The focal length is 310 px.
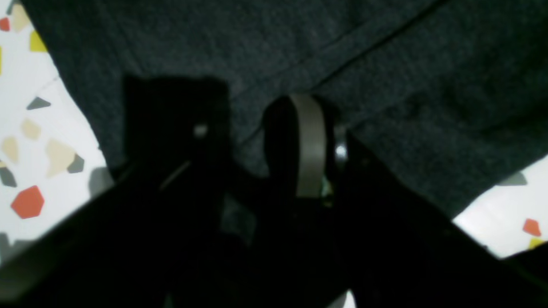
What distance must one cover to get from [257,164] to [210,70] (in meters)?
0.040

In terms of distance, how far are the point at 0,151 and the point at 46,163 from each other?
0.069 ft

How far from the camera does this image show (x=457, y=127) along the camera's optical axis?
0.369ft

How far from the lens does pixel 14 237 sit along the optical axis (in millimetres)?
127

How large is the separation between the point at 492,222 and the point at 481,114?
1.56 inches

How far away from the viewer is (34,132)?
0.123 meters

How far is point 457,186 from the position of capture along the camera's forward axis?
112 mm

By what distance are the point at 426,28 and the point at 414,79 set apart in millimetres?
18

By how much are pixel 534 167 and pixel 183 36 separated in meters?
0.137

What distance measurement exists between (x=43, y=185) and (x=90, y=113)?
0.037 m

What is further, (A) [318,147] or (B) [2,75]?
(B) [2,75]

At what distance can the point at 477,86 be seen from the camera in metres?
0.112

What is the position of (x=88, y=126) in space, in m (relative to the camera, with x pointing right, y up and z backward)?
(-0.074, 0.011, -0.121)

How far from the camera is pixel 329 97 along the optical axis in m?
0.113

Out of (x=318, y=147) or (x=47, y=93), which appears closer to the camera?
(x=318, y=147)

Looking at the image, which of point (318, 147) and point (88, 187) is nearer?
point (318, 147)

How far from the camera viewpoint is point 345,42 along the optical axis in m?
0.111

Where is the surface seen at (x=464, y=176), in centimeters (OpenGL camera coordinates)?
(6.7, -0.8, -11.2)

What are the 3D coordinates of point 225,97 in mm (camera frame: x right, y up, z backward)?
(-18, 21, -116)

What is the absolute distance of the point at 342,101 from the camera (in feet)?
0.369

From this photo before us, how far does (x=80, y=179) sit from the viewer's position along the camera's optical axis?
4.86 inches
